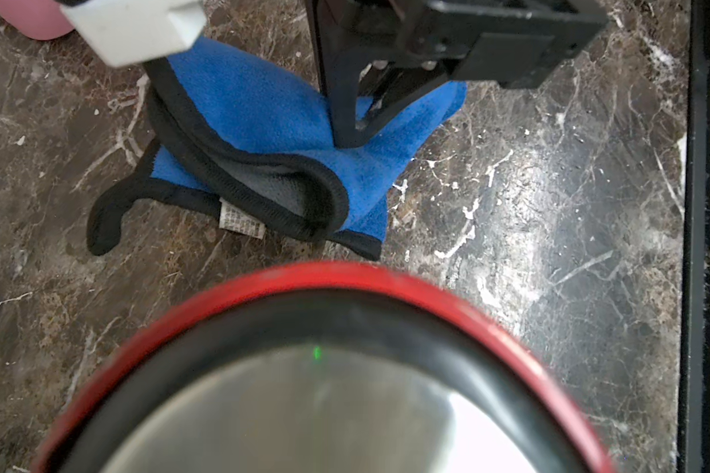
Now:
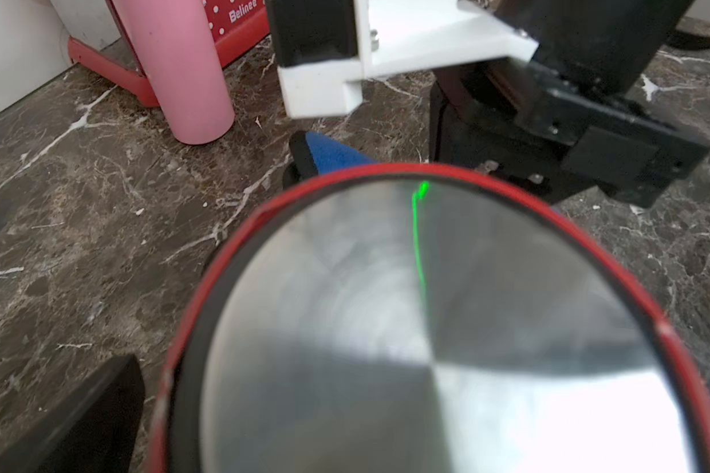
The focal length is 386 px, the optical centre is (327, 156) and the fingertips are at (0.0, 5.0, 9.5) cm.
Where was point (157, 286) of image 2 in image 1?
[77, 216]
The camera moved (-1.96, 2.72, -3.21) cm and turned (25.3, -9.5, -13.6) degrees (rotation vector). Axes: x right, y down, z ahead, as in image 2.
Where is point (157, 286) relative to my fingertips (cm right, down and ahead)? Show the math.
Match in image 1: (77, 216)
Lens distortion: small
With the camera's turn undone = (77, 216) rotated by (-25.3, 9.5, 13.6) degrees = (105, 337)
Parallax in x = 105 − 157 = -52 px
Pixels from centre = 105 − 327 = -222 px
Depth = (focal length × move right − pixels from centre × move ahead) / parallax = (386 × (-1.96) − (-222) × (-3.21)) / (-52) = (-756.56 − 712.62) / (-52) = -1469.18 / (-52) = 28.3 cm
Right of the camera ≈ -12.4 cm
Down from the camera ≈ 8.9 cm
Offset = (right, down, depth) − fingertips = (-12.4, 8.9, 28.3) − (0.0, 5.0, 9.5) = (-12.4, 3.9, 18.8) cm
Would closing now pinch that exact spot? no
